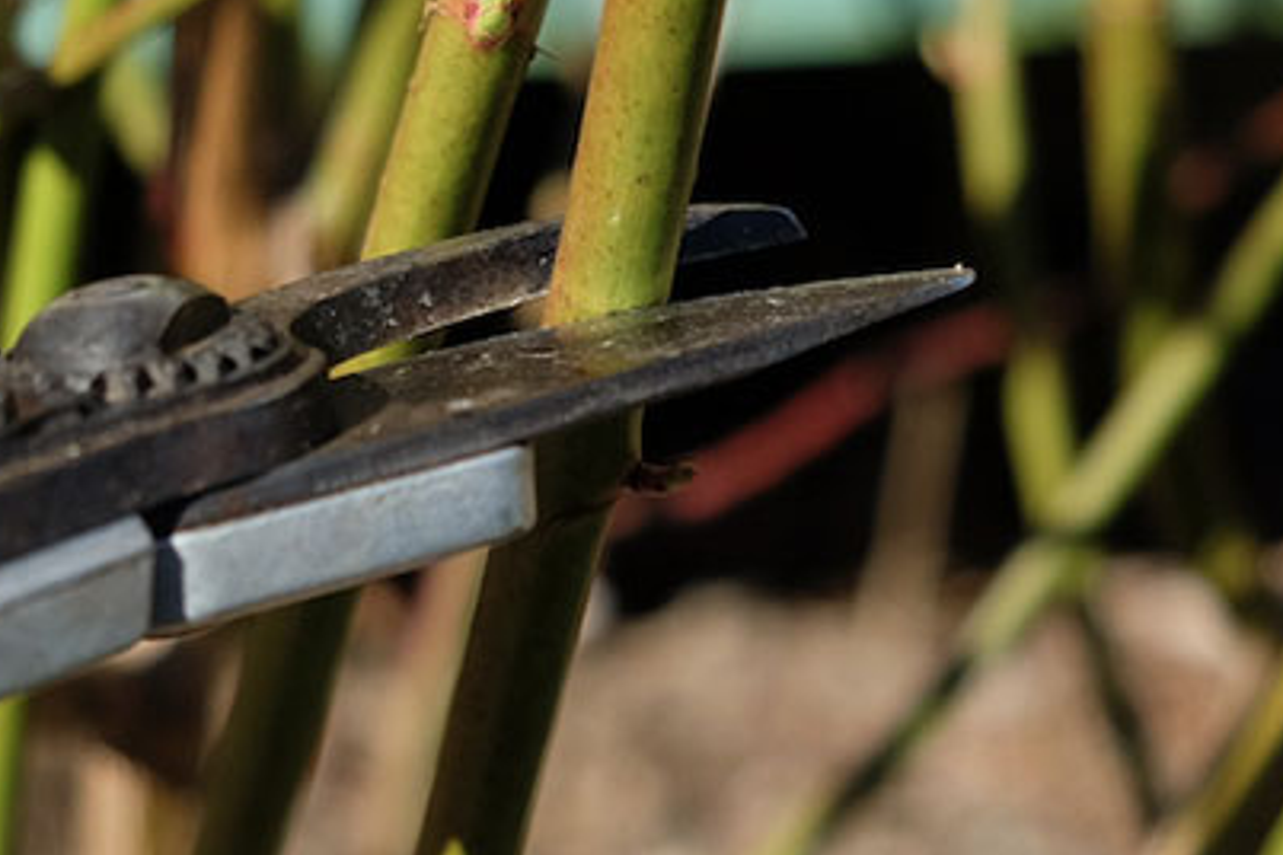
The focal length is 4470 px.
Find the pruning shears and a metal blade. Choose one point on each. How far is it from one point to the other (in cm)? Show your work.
Pruning shears: at (43, 502), depth ≈ 32.0 cm
Metal blade: at (566, 378), depth ≈ 32.5 cm
Gap in the image plane ≈ 3.9 cm
Depth gap = 32.5 - 32.0 = 0.5 cm
Straight-line distance = √(gap in the image plane² + depth gap²) = √(3.9² + 0.5²) = 3.9 cm
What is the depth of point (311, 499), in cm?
32.1
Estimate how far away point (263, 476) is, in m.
0.326
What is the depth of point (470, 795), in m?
0.370
